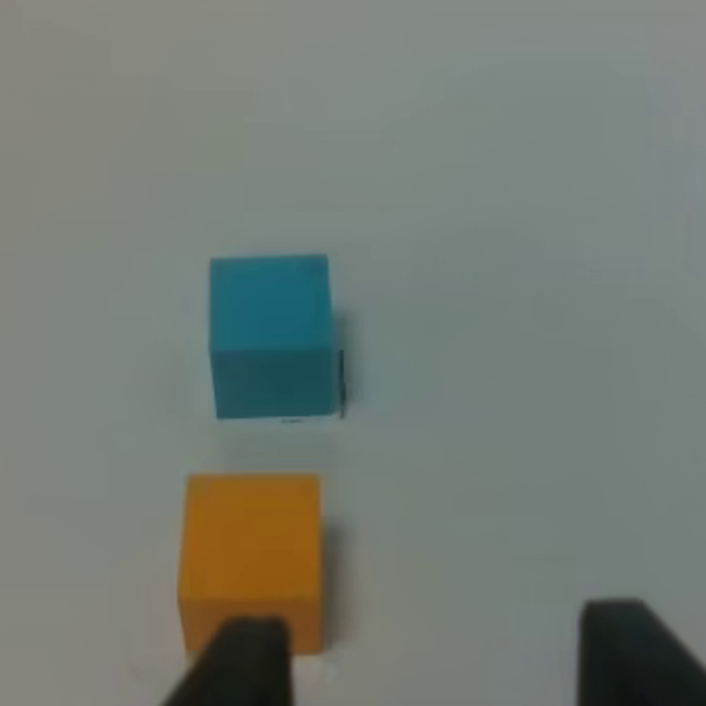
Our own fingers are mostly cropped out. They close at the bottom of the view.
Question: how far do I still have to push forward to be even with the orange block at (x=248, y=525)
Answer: 0.216 m

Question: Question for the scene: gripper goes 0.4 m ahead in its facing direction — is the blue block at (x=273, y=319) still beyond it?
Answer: nope

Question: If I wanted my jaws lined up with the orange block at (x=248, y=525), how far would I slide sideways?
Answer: left by 0.039 m

